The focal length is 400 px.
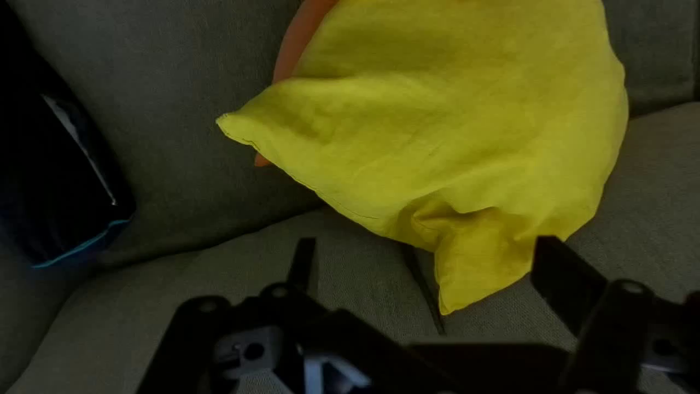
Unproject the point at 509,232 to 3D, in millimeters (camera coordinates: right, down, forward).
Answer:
(187, 39, 478)

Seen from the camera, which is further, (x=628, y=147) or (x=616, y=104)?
(x=628, y=147)

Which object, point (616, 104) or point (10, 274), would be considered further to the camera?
point (10, 274)

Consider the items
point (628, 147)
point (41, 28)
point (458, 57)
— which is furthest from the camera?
point (628, 147)

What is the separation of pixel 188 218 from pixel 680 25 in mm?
886

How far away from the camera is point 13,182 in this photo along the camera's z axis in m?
0.508

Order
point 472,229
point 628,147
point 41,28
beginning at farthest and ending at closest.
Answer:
1. point 628,147
2. point 41,28
3. point 472,229

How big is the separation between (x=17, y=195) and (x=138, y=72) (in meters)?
0.228

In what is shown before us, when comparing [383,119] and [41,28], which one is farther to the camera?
[41,28]

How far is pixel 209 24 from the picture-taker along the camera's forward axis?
575 mm

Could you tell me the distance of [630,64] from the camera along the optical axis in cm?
68.4

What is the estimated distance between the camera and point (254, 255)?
0.624 metres

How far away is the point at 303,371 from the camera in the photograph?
101 mm

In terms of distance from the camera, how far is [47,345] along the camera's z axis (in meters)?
0.587

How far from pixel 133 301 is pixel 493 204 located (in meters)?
0.512

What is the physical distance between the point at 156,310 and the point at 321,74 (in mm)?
401

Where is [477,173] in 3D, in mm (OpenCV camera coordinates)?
(127, -27, 407)

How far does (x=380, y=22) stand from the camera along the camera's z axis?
0.402 meters

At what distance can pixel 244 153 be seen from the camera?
2.160 feet

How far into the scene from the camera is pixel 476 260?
480mm

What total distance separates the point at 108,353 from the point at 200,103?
1.221 ft

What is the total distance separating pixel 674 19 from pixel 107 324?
3.272ft

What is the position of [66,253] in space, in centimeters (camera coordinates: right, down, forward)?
(-40.0, 7.6, 56.2)
